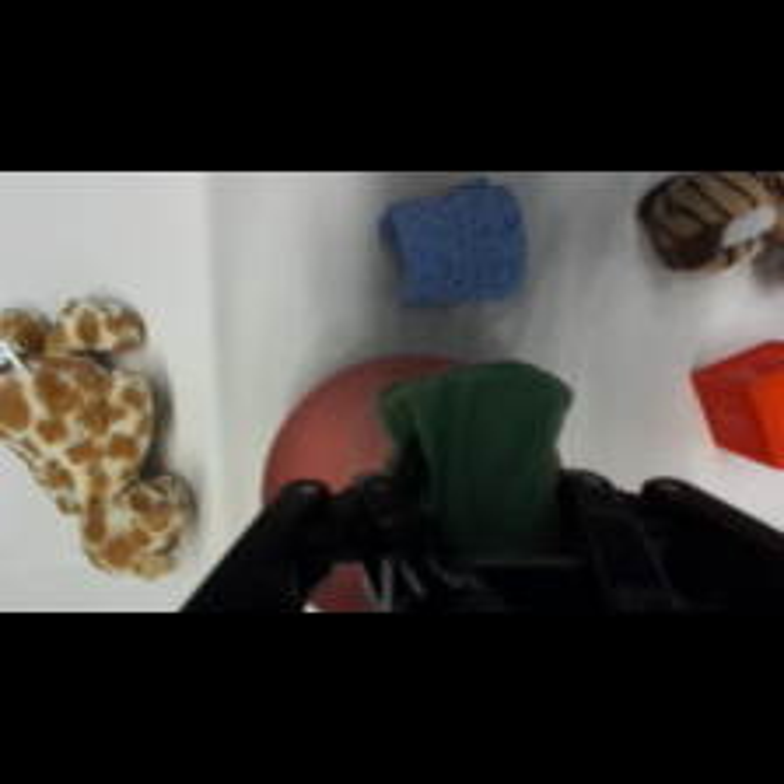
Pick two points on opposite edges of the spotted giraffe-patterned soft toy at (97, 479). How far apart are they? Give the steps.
Actual span ≈ 16.1 cm
Edge pixels: (56, 323), (123, 573)
Span in pixels = √((123 - 56)² + (573 - 323)²) = 259 px
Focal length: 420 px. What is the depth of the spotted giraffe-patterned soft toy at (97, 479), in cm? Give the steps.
Distance = focal length × actual span / span in pixels = 420 × 16.1 / 259 = 26.1 cm
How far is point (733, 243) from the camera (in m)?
0.229
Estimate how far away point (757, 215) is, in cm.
22.1
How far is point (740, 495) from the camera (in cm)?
29.7
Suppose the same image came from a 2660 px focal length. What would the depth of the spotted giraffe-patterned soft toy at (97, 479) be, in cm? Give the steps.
Distance = focal length × actual span / span in pixels = 2660 × 16.1 / 259 = 165.4 cm
